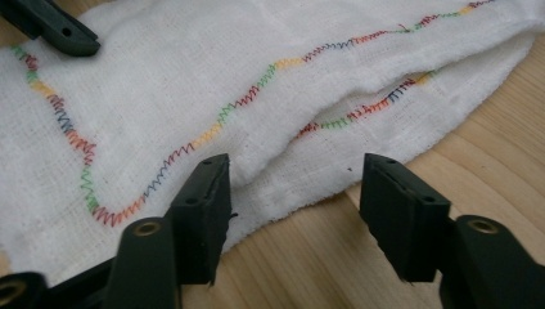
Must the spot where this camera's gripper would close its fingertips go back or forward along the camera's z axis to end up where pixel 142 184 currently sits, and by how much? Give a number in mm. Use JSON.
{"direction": "back", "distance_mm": 20}

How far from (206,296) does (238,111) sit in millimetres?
72

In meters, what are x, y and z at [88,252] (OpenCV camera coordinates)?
(-0.056, 0.030, 0.084)

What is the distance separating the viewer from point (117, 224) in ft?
0.288

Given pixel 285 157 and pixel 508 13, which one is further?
pixel 508 13

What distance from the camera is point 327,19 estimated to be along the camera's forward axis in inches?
5.63

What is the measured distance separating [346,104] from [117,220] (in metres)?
0.099

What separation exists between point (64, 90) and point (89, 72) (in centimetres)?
1.5

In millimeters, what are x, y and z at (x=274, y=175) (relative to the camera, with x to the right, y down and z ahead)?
(1, 9, 112)

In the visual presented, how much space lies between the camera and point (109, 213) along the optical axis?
0.089m

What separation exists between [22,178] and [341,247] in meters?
0.113

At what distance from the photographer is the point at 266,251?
0.103 metres

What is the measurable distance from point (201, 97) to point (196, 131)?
0.086 feet

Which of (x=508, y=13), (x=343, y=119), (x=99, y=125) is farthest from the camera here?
(x=508, y=13)

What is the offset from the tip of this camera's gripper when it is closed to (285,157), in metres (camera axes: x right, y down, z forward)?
(-0.003, -0.005, 0.002)

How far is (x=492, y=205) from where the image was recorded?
0.373 feet

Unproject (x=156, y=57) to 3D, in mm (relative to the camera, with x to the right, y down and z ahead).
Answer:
(-54, -45, 131)

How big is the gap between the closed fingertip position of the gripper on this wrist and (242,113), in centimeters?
3.2

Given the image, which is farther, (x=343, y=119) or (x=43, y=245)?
(x=343, y=119)

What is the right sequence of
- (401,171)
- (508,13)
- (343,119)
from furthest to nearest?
(508,13) → (343,119) → (401,171)

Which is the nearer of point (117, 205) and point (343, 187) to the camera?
point (117, 205)

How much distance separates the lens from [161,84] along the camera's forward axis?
12.5cm

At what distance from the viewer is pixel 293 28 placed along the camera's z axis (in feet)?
0.458

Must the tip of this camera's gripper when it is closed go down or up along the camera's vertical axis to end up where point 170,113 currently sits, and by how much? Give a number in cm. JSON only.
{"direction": "up", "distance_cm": 2.3}

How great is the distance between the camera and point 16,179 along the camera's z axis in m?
0.091

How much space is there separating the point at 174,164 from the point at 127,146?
1.9 cm

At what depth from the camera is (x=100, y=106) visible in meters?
0.104
